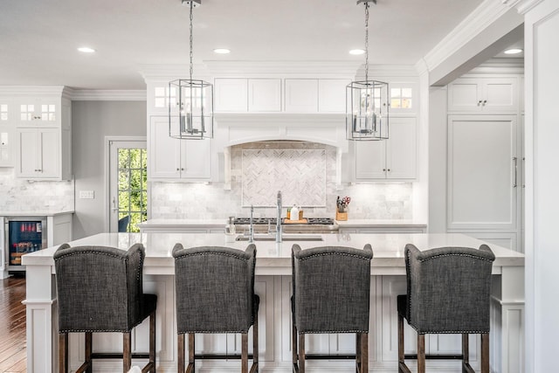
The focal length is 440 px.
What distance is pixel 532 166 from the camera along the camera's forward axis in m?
2.48

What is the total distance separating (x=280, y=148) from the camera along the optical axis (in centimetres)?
559

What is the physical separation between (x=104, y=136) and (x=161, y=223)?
2158mm

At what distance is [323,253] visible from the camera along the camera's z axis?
7.55 feet

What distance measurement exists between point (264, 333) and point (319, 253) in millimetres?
896

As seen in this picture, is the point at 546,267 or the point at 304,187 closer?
the point at 546,267

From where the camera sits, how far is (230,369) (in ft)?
9.42

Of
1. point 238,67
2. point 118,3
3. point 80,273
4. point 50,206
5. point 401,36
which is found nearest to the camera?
point 80,273

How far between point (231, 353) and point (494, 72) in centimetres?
407

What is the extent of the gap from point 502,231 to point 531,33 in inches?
114

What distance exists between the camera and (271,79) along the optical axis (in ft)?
16.5

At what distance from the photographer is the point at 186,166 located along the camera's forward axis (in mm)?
5246

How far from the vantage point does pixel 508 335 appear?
266cm

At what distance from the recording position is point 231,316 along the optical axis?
2350 millimetres

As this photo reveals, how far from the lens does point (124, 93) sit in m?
6.34

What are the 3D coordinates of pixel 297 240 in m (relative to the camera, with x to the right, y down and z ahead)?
(0.15, 0.45, 3.66)

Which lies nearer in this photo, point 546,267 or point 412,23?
point 546,267

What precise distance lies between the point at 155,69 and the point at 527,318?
14.4ft

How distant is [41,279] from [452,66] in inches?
150

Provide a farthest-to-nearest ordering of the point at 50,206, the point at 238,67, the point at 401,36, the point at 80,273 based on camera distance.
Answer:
1. the point at 50,206
2. the point at 238,67
3. the point at 401,36
4. the point at 80,273

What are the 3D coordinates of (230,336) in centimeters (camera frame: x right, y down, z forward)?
(-32, 98, 286)

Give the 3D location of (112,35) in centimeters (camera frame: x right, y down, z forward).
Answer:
(-151, -137, 395)

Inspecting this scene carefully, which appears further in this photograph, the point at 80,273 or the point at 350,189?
the point at 350,189
